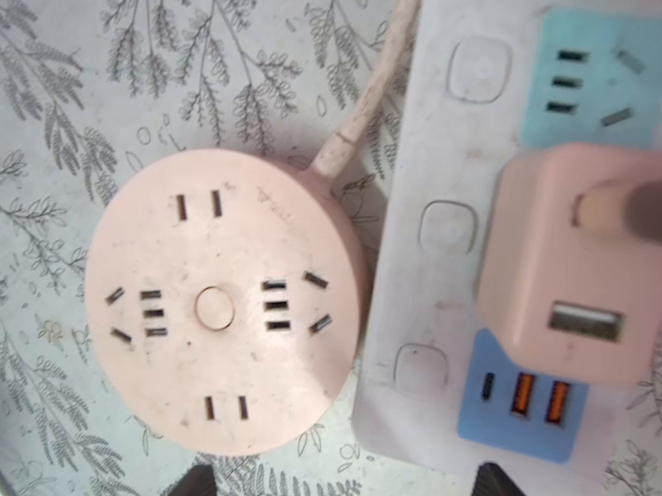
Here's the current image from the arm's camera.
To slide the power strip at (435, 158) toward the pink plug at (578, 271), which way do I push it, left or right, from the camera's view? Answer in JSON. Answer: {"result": "right"}
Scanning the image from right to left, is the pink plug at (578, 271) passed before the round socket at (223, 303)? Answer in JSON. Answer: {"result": "yes"}
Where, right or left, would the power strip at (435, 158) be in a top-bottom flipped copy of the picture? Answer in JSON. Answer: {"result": "right"}
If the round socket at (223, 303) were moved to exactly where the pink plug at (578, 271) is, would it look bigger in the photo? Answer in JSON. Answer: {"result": "yes"}
